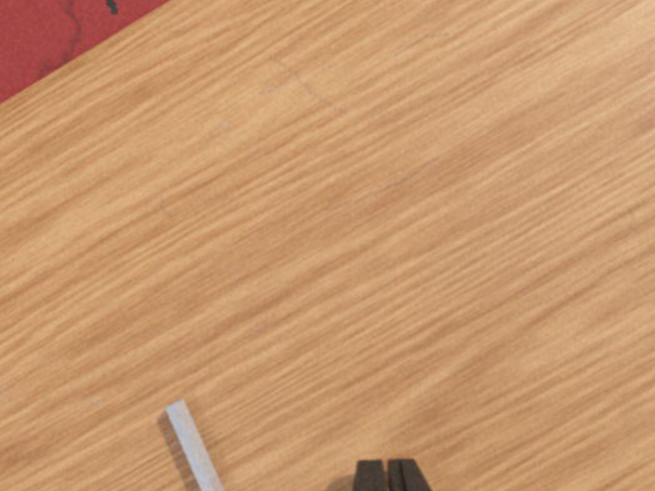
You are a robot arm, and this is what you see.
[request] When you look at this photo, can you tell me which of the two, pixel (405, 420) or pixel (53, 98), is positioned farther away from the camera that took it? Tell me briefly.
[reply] Looks like pixel (53, 98).
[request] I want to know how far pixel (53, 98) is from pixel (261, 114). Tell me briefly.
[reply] It comes to 2 inches.
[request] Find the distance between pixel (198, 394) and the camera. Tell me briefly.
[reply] Depth: 5 inches.
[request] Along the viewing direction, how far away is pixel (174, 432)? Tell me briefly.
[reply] 5 inches from the camera.
